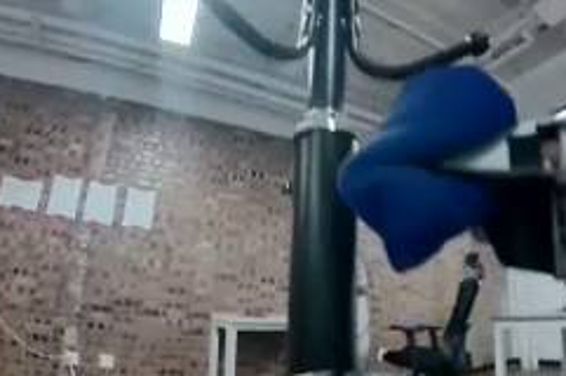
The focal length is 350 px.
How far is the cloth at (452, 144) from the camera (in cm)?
19.7
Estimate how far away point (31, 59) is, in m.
2.042
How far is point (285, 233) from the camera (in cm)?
273.2
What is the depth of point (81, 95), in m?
2.211
